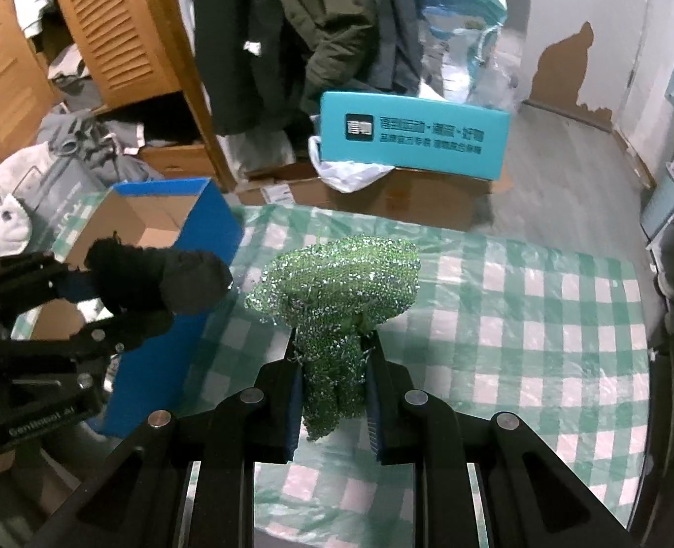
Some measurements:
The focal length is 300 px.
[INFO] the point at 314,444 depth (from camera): 27.7 centimetres
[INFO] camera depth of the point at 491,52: 33.9 centimetres
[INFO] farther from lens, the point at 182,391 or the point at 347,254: the point at 182,391
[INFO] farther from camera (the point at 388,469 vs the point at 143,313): the point at 388,469
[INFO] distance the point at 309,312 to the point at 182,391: 29.1 centimetres
